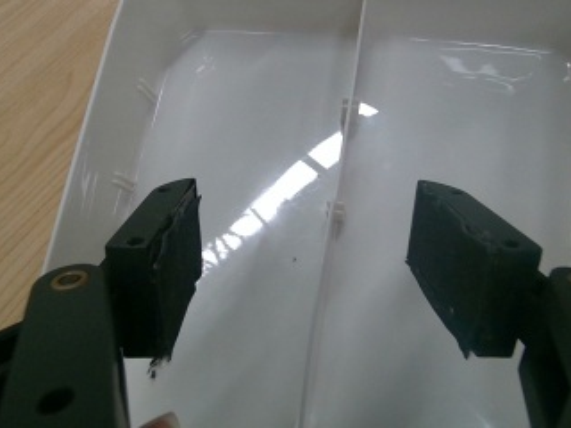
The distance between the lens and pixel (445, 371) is 13.0 centimetres.
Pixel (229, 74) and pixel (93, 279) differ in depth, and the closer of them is pixel (93, 279).
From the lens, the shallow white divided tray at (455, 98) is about 15.1 centimetres away.
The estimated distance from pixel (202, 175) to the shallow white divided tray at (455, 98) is 10.4 centimetres.
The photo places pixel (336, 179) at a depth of 15.0 centimetres.
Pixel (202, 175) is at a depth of 15.6 centimetres.
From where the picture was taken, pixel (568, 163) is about 14.1 centimetres away.
